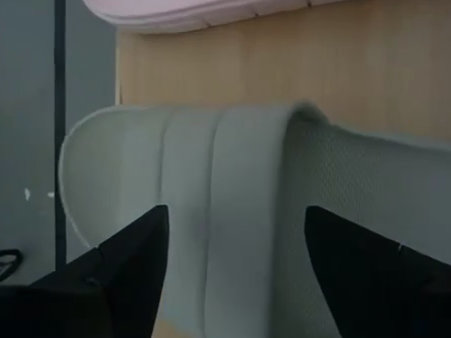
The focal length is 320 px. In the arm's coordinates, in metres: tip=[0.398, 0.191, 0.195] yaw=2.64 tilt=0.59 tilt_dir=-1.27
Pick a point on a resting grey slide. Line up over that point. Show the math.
Resting grey slide: at (243, 164)
Going straight down, the gripper lands at: (239, 222)
Offset right in the picture ≈ 0.003 m
Offset up in the picture ≈ 0.020 m
Picture right, in the arm's axes = (cos(yaw), sin(yaw)) = (cos(2.64), sin(2.64)) = (-0.877, 0.481)
Picture up, in the arm's axes = (-sin(yaw), cos(yaw)) = (-0.481, -0.877)
Move = offset right * picture right + offset up * picture up = 0.003 * (-0.877, 0.481) + 0.020 * (-0.481, -0.877) = (-0.012, -0.016) m
Target = tip + move = (0.398, 0.191) + (-0.012, -0.016) = (0.386, 0.175) m
Length of the move = sqrt((-0.012)^2 + (-0.016)^2) = 0.02000 m
Lined up to begin with (within 0.02 m)? 0.02000 >= 0.02, so no
